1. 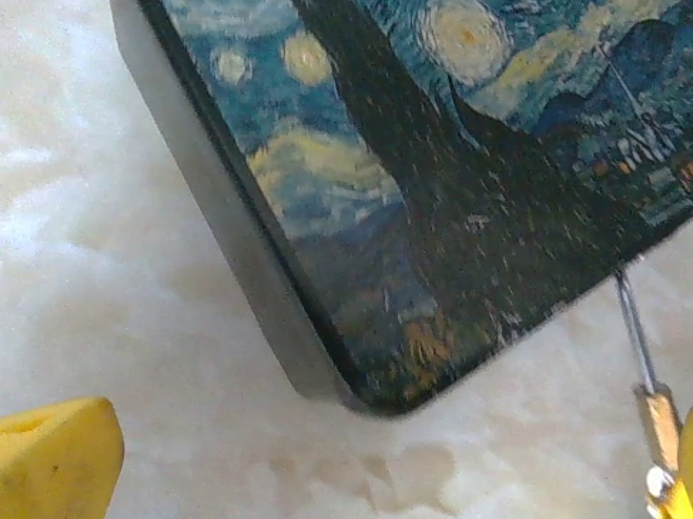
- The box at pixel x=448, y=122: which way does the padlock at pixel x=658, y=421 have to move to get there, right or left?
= left
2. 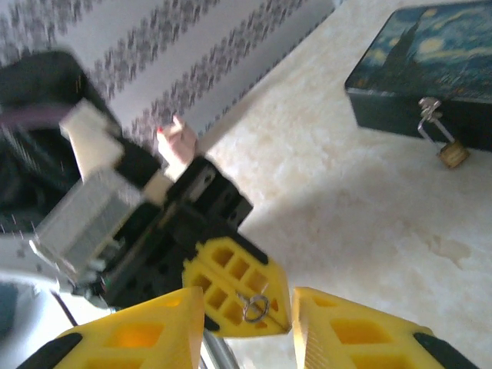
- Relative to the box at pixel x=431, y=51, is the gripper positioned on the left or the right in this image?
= left
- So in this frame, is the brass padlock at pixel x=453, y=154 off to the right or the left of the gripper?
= right
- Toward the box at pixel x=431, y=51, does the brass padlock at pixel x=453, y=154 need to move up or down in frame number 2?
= up
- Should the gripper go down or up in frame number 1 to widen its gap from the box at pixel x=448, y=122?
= down
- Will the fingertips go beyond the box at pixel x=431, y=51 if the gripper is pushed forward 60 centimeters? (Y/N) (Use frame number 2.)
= Y.
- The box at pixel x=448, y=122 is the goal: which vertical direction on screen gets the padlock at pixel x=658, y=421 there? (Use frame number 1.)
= up
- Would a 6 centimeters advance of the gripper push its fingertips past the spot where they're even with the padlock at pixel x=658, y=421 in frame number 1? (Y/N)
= N.
